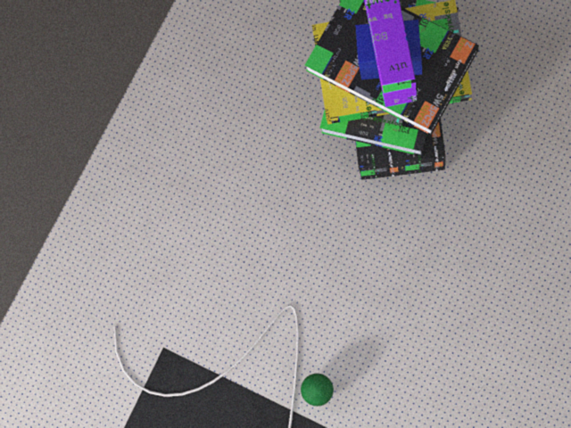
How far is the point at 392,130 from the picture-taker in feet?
5.06

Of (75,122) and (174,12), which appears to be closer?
(174,12)

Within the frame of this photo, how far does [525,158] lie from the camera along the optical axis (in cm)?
162.2

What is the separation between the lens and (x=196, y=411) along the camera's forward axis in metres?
1.61

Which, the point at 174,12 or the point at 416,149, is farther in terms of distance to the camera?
the point at 174,12

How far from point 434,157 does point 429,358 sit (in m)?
0.26

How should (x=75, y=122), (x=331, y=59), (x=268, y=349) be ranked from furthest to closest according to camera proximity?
1. (x=75, y=122)
2. (x=268, y=349)
3. (x=331, y=59)

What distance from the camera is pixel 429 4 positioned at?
1.54 meters

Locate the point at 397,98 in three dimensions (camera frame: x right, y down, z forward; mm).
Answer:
(129, -133, 1397)

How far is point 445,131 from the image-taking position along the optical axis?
5.387 feet

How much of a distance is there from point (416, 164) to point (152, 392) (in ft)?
1.52

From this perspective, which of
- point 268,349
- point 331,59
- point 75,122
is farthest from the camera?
point 75,122

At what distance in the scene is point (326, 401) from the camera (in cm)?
156.9

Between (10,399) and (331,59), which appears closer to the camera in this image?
(331,59)

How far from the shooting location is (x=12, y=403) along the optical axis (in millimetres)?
1646

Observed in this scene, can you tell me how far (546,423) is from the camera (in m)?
1.56

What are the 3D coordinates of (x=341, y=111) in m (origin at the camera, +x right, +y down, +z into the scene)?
(0.070, -0.128, 1.528)

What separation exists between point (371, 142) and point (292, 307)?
24.6cm

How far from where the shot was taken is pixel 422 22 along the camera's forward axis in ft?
4.96

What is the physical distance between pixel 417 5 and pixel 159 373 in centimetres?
59.2

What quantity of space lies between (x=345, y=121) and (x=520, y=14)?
308mm

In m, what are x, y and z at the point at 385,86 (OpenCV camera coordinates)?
(0.111, -0.141, 1.344)

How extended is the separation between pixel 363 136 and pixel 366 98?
5.4 centimetres
